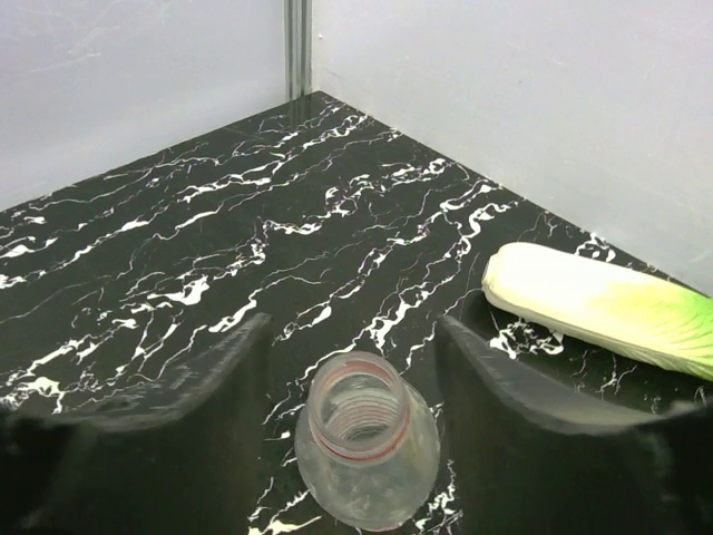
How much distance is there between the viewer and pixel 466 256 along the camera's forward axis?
19.75 inches

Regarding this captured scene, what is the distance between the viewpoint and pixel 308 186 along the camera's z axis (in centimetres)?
56.1

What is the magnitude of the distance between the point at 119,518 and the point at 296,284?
15.38 inches

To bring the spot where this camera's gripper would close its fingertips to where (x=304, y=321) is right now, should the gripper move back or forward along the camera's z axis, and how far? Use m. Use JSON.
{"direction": "forward", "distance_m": 0.268}

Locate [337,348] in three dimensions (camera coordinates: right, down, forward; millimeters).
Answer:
(-22, 70, 400)

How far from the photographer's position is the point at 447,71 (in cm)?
57.9

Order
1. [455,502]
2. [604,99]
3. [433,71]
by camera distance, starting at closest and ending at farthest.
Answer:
[455,502]
[604,99]
[433,71]

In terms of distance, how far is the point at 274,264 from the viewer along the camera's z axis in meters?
0.463

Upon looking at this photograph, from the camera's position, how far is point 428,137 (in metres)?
0.654

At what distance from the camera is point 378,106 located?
68.7 centimetres

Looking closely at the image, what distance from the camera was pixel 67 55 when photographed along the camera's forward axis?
1.581 ft

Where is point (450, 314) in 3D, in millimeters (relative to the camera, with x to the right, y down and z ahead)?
(91, 43, 441)

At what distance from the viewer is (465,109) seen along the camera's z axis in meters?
0.589

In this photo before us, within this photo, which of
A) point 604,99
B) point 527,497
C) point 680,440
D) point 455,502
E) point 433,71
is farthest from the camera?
point 433,71

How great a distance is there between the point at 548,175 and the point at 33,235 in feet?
1.975

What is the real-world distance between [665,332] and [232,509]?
15.93 inches

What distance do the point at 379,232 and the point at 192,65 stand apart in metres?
0.358

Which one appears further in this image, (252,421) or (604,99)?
(604,99)

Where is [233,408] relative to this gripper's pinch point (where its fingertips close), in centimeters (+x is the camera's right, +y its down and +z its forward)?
(-2.7, 1.1, -5.1)

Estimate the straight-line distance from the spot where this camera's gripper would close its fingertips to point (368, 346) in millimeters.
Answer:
261

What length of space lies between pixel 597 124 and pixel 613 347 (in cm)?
25.5

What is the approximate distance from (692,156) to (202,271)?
51.8cm

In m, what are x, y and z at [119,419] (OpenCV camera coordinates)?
(-0.036, 0.022, 0.065)

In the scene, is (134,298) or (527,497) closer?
(527,497)

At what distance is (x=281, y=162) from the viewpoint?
0.593m

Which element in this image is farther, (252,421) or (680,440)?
(252,421)

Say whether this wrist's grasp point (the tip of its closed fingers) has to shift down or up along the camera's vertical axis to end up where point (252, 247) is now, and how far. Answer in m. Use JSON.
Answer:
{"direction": "up", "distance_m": 0.046}
